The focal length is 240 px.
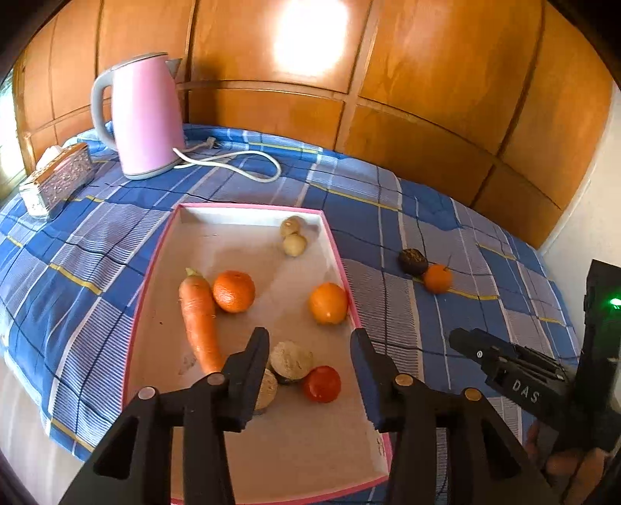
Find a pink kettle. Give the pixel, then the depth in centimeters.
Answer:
[143, 116], 27.0 centimeters

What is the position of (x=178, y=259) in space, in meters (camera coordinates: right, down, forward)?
(-0.143, -0.012, 0.235)

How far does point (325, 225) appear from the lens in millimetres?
284

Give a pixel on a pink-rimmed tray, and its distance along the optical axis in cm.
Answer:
(248, 208), 28.0 cm

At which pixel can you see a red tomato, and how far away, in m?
(321, 384), 0.162 m

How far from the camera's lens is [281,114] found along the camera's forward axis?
43.8 centimetres

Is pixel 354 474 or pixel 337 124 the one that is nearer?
pixel 354 474

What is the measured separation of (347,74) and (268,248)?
40.0cm

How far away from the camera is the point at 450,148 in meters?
0.425

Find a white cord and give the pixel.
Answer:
[248,163]

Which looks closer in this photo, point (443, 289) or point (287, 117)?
point (443, 289)

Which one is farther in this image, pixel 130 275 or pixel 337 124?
pixel 337 124

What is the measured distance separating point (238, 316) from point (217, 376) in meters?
0.140

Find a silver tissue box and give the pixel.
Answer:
(58,176)

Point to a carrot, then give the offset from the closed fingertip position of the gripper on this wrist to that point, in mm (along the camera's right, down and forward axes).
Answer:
[200,318], offset (-86, 3, 43)

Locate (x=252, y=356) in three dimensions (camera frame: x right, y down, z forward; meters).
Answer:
(-0.022, 0.034, 0.089)

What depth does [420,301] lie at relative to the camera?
0.274m

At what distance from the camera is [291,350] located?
0.566 feet

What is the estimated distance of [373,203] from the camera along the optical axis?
0.401 meters

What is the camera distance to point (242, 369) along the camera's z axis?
0.081m

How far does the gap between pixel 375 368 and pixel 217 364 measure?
124 mm

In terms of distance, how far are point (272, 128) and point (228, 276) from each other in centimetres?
42.1

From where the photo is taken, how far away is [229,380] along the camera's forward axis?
74mm
